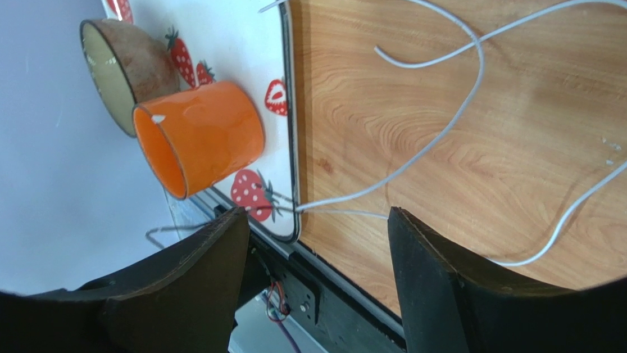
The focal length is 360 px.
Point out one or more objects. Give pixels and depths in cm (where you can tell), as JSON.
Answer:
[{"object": "brown bowl", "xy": [124, 65], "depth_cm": 35.0}, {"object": "white cable", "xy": [480, 73]}]

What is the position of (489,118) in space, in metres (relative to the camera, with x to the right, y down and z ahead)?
(0.088, -0.029, 0.180)

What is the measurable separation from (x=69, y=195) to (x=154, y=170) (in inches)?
12.91

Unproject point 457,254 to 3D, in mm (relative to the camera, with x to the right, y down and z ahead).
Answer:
(36, 20, 91)

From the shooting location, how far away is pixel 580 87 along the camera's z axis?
0.478 ft

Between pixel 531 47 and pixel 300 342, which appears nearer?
pixel 531 47

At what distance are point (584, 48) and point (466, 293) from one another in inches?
5.06

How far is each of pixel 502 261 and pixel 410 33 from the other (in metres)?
0.141

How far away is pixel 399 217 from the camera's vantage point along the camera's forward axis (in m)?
0.125

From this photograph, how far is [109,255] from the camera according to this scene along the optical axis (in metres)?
0.678

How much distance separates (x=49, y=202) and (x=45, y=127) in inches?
4.84

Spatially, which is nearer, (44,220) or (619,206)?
(619,206)

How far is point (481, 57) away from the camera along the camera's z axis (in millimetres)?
169

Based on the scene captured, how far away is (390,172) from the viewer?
245mm

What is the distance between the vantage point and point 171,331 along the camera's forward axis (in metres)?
0.073

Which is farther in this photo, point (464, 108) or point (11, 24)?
point (11, 24)

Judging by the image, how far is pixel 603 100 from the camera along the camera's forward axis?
0.142m

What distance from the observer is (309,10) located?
0.768 feet
